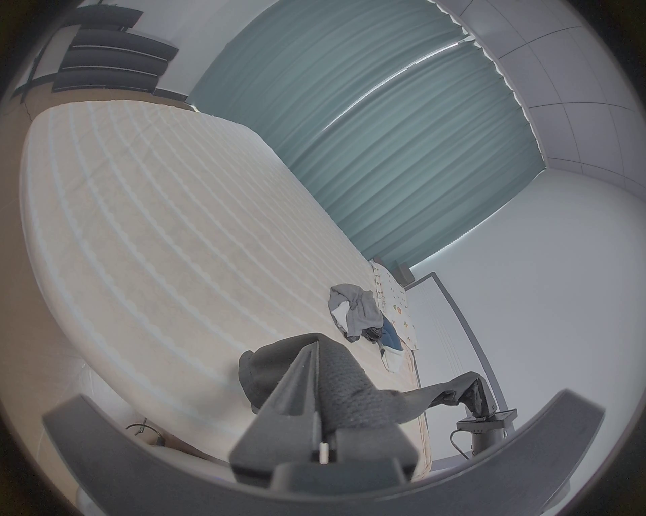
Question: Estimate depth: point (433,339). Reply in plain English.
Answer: From the look of it, point (433,339) is 102.2cm from the camera.

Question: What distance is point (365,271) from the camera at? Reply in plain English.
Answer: Seen from the camera, point (365,271) lies at a depth of 131.7cm.

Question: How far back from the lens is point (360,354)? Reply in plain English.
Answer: Point (360,354) is at a depth of 62.8cm.

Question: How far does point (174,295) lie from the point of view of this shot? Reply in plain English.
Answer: The distance from the camera to point (174,295) is 25.9cm.

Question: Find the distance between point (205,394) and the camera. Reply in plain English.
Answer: In camera coordinates, point (205,394) has a depth of 20.5cm.

